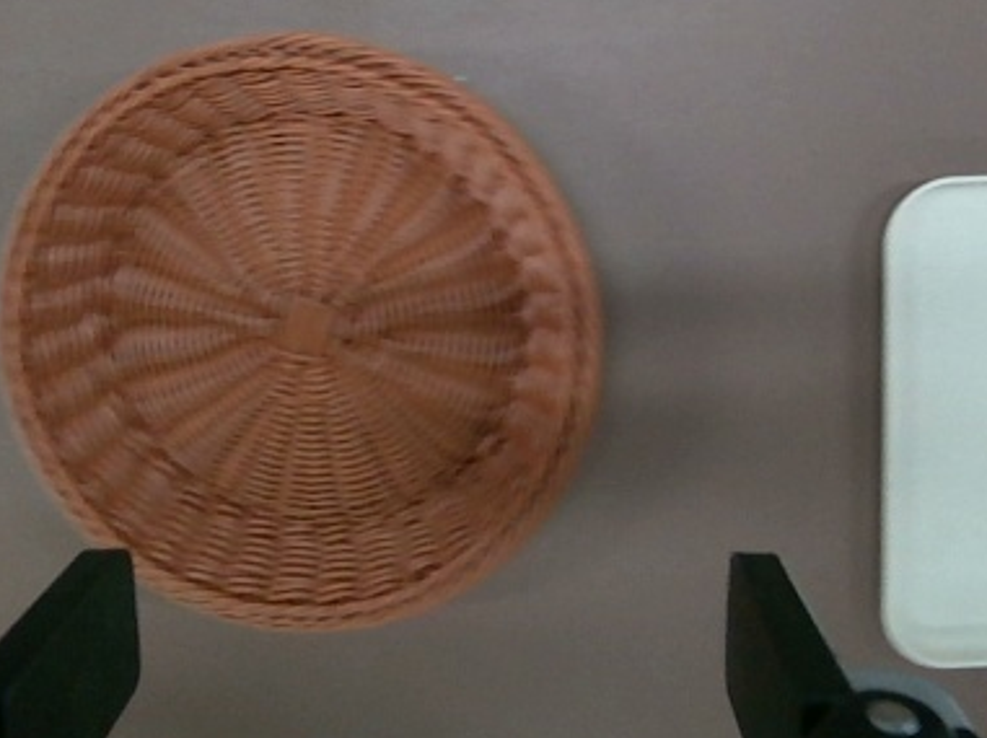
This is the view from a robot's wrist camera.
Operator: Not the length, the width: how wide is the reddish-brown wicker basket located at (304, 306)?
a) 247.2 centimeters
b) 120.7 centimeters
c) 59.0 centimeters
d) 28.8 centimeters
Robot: d) 28.8 centimeters
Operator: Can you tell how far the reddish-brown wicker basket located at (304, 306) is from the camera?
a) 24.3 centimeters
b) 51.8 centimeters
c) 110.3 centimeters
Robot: b) 51.8 centimeters
